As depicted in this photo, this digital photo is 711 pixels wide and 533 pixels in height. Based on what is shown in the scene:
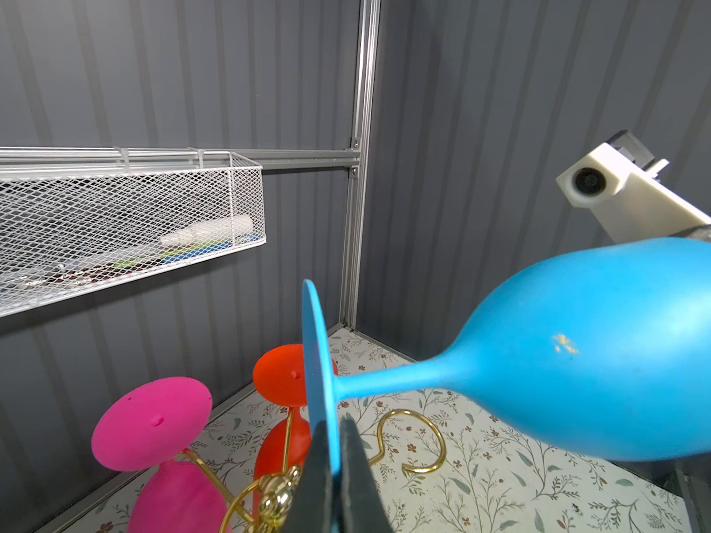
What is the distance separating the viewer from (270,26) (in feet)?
1.623

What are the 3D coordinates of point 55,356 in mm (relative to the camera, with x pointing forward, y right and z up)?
(367, -398, -112)

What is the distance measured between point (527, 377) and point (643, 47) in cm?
61.2

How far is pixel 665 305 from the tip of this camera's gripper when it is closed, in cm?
11.0

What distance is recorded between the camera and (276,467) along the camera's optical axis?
0.273 metres

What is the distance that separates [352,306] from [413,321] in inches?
7.77

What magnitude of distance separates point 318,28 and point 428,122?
28.5 cm

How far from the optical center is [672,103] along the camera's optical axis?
1.532 ft

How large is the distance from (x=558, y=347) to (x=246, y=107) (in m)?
0.545

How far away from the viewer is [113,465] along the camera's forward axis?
0.586 ft

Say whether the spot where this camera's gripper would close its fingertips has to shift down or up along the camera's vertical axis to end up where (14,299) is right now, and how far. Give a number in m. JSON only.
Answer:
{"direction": "up", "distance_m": 0.024}

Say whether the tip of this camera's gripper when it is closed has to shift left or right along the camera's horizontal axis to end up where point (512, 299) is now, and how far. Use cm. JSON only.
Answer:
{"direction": "right", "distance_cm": 6.6}

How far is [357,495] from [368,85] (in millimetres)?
783

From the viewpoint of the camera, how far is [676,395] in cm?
9.2

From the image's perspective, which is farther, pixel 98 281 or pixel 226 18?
pixel 226 18

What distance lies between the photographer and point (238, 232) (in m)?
0.428

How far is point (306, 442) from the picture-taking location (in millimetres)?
287

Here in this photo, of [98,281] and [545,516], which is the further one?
[545,516]

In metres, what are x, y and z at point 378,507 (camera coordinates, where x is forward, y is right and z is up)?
(0.062, 0.005, -0.047)

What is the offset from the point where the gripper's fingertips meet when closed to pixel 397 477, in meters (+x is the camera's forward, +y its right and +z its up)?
(0.414, 0.075, -0.280)

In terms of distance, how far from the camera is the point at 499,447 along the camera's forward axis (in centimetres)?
57.9

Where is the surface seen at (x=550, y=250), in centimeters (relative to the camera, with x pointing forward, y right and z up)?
(59.8, 36.9, 2.9)

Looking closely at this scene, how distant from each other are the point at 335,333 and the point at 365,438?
0.315 m

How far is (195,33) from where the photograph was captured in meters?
0.404

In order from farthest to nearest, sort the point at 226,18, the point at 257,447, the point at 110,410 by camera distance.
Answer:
the point at 257,447 > the point at 226,18 > the point at 110,410

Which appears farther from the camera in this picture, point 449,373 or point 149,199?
point 149,199

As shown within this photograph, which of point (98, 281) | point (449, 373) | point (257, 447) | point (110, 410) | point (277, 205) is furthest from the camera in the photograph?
point (277, 205)
